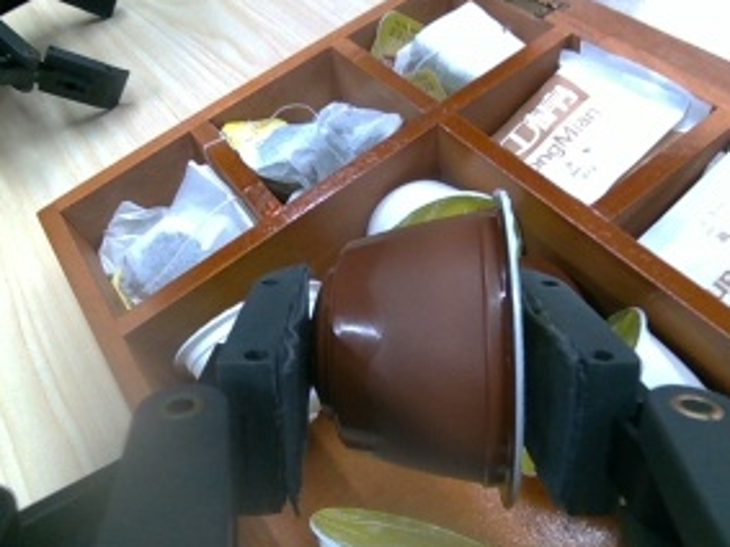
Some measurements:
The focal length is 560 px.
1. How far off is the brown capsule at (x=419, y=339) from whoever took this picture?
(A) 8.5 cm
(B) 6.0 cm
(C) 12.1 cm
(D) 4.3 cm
(A) 8.5 cm
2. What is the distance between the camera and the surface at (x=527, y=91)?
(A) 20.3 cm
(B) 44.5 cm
(A) 20.3 cm
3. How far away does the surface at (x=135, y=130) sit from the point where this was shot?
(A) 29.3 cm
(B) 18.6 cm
(A) 29.3 cm
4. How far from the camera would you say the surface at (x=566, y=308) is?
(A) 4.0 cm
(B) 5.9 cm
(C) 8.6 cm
(C) 8.6 cm
